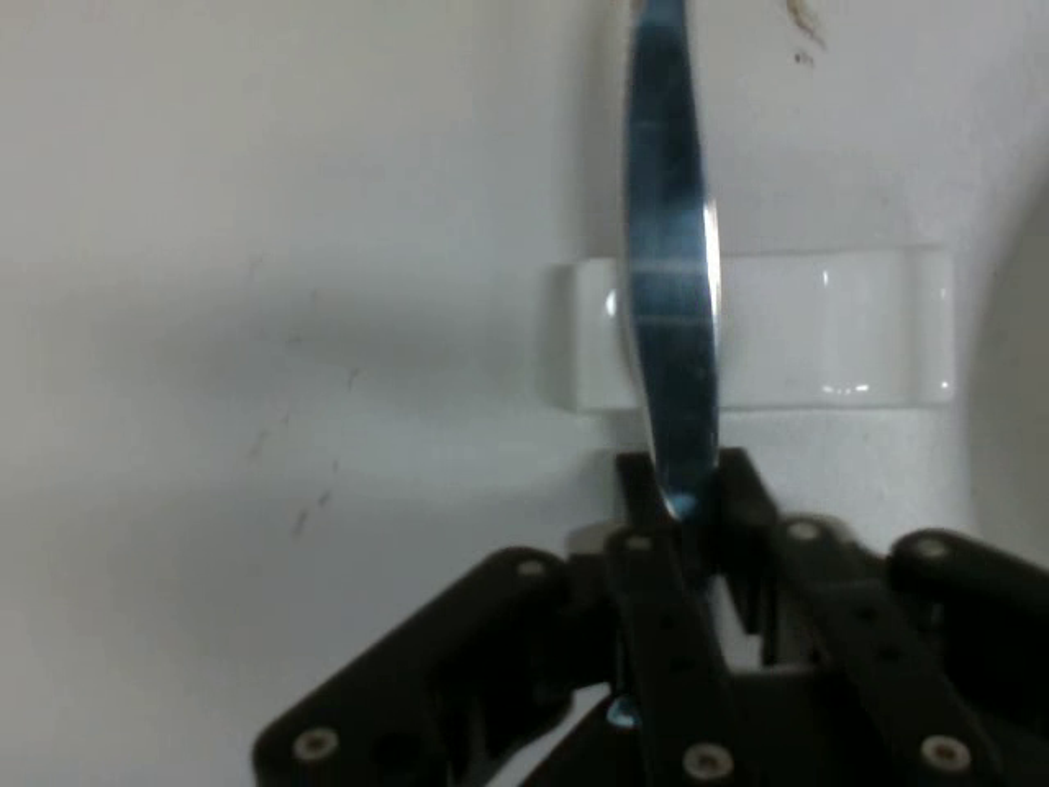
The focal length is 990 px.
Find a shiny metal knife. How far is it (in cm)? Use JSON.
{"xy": [672, 220], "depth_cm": 17.1}
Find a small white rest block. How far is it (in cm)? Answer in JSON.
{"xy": [843, 328], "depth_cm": 19.3}
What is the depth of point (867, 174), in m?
0.209
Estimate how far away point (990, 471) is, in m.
0.206
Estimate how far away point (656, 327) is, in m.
0.174
